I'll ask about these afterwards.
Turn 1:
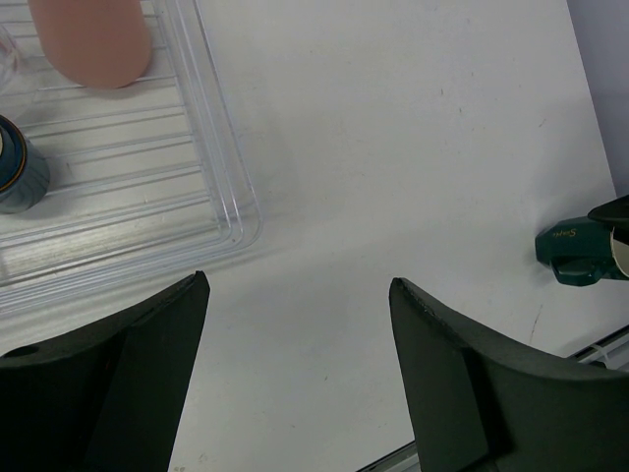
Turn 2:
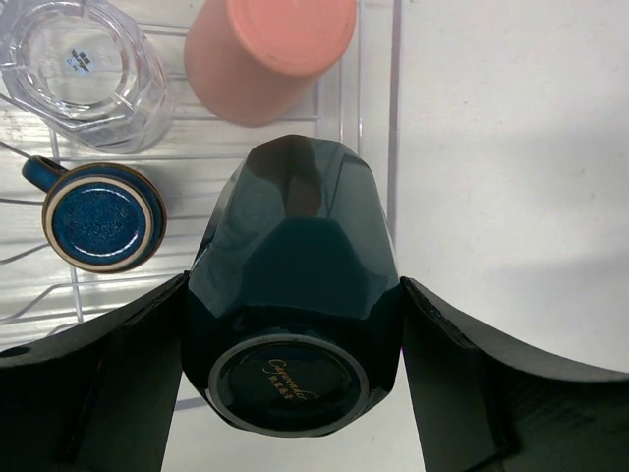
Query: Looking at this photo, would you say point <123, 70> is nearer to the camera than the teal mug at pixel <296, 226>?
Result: no
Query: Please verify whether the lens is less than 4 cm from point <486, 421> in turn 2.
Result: no
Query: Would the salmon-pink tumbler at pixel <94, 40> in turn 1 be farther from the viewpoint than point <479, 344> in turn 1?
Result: yes
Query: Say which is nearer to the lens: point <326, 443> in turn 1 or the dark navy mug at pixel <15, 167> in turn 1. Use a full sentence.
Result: Comparing point <326, 443> in turn 1 and the dark navy mug at pixel <15, 167> in turn 1, the smaller distance from the camera belongs to the dark navy mug at pixel <15, 167> in turn 1.
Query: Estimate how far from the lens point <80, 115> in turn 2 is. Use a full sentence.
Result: The camera is separated from point <80, 115> in turn 2 by 18.5 cm.
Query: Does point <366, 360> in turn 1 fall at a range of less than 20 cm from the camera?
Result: no
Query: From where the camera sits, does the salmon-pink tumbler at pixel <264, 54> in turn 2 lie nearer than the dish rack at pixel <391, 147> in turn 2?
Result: yes
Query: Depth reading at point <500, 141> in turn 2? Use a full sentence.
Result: Measured from the camera, point <500, 141> in turn 2 is 39.5 cm away.
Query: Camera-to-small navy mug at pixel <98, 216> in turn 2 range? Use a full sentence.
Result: The estimated depth of the small navy mug at pixel <98, 216> in turn 2 from the camera is 20.3 cm.
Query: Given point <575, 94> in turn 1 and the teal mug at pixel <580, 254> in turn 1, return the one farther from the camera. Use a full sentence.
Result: Of point <575, 94> in turn 1 and the teal mug at pixel <580, 254> in turn 1, the camera is farther from point <575, 94> in turn 1.
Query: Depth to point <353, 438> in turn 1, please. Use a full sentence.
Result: From the lens, point <353, 438> in turn 1 is about 42.3 cm away.
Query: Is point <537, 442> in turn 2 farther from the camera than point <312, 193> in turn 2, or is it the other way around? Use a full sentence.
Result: Comparing point <312, 193> in turn 2 and point <537, 442> in turn 2, the more distant object is point <312, 193> in turn 2.
